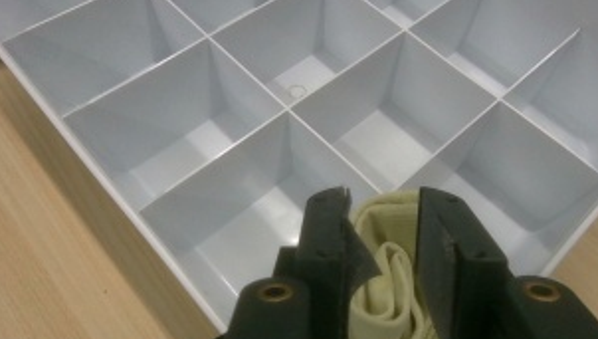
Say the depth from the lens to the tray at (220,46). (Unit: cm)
Approximately 21.9 centimeters.

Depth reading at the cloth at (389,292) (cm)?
Approximately 14.3 centimeters.

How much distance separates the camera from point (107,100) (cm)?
Approximately 20.7 centimeters.

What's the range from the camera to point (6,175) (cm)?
Approximately 25.3 centimeters.

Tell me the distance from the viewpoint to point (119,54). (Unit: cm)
Approximately 26.6 centimeters.

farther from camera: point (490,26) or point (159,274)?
Point (490,26).

